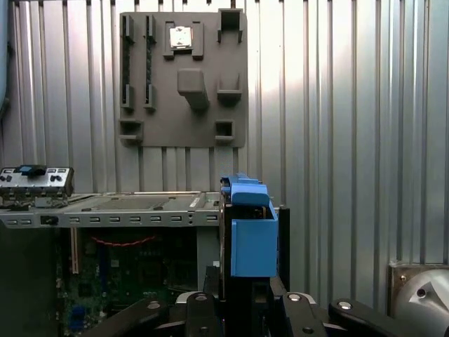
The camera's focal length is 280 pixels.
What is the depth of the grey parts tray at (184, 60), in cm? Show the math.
Physical size ≈ 20.1 cm
Edges: (121, 78), (247, 78)
Apparent size = 247 − 121 = 126 px
Depth = focal length × physical size / apparent size = 280 × 20.1 / 126 = 44.7 cm
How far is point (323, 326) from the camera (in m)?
0.088
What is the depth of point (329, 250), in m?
0.471
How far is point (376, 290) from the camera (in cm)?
47.4
